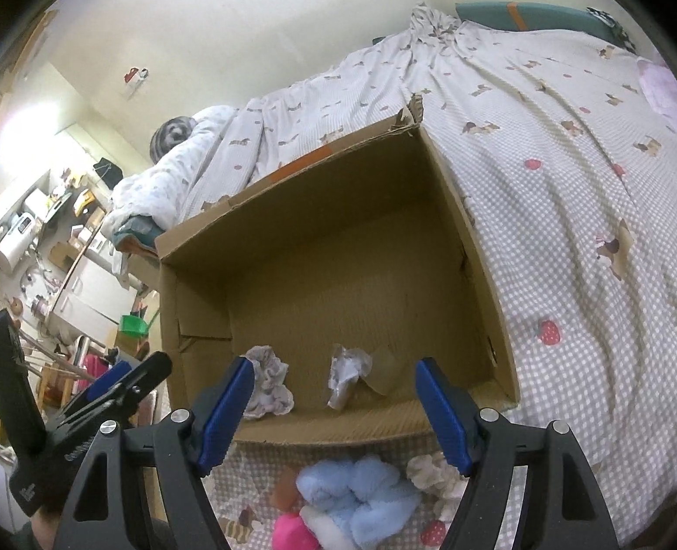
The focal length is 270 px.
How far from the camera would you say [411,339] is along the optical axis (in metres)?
0.226

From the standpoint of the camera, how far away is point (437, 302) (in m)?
0.227

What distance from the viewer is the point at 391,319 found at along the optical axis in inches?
9.45

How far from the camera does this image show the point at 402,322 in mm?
235

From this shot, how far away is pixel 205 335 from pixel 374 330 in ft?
0.633

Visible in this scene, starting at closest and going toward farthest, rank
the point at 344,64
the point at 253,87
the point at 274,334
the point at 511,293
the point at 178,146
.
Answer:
1. the point at 511,293
2. the point at 274,334
3. the point at 178,146
4. the point at 344,64
5. the point at 253,87

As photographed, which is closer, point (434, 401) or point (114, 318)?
point (434, 401)

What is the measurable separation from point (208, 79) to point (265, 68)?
0.353m

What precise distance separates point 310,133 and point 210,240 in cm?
52.5

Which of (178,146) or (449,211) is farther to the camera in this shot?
(178,146)

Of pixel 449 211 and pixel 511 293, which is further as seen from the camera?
pixel 511 293

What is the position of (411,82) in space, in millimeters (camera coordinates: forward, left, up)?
(605, -208, 556)

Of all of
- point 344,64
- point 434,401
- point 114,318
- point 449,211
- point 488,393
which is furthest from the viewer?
point 114,318

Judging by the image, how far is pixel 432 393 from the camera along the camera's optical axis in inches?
3.46

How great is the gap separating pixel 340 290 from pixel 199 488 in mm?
232

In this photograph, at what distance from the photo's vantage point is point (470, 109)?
15.10 inches

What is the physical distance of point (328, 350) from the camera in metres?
0.257

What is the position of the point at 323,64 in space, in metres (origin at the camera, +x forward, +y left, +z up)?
(1.251, 0.084, 1.274)

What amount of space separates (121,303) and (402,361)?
293.2 centimetres

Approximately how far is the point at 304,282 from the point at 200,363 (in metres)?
0.150

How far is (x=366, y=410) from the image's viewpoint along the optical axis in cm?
21.1

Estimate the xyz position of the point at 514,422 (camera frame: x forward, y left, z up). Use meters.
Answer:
(0.138, -0.125, -0.101)

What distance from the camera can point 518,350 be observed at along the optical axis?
177mm
